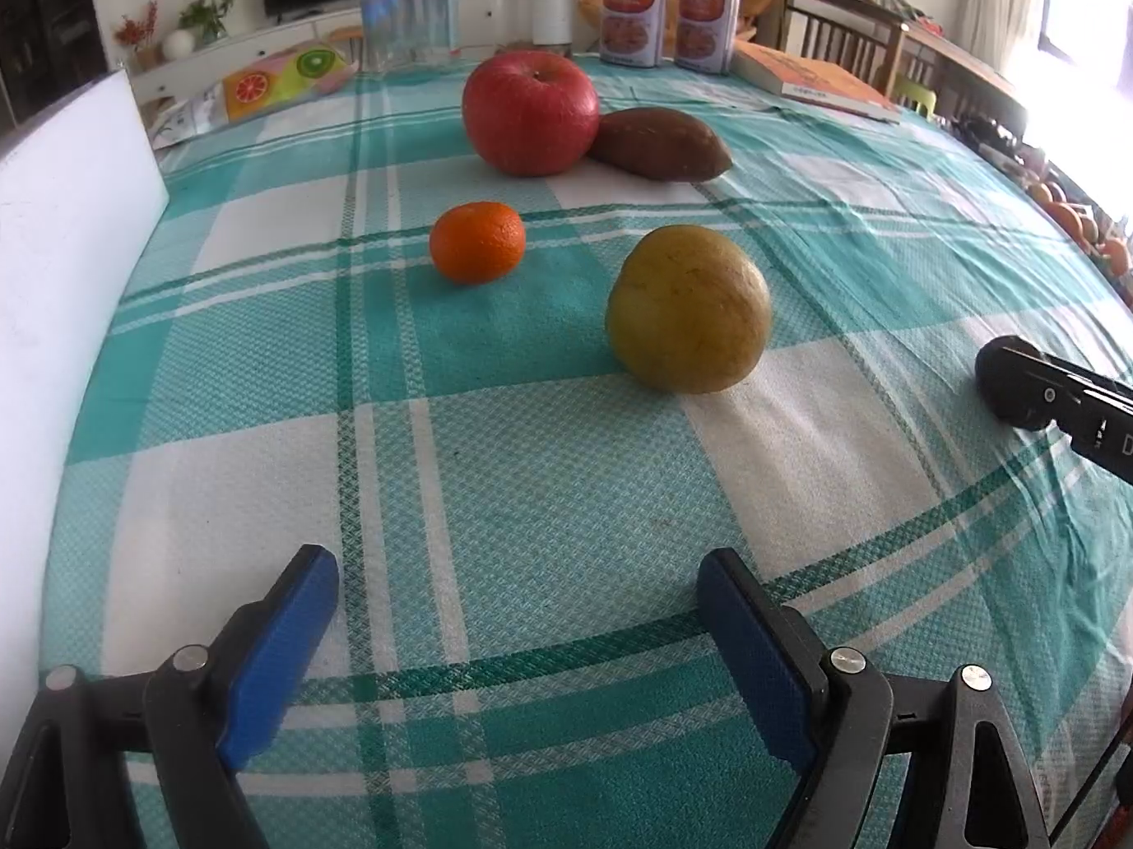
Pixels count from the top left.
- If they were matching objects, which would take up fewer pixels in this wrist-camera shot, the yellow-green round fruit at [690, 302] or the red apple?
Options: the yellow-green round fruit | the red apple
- the red apple
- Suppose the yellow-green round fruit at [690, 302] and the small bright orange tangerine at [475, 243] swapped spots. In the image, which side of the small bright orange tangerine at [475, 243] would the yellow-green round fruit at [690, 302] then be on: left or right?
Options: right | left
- left
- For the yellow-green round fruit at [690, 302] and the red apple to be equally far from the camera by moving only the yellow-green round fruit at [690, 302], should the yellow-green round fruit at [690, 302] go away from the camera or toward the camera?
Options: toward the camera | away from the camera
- away from the camera
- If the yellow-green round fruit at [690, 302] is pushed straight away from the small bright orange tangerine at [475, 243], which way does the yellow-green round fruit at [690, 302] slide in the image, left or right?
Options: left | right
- right
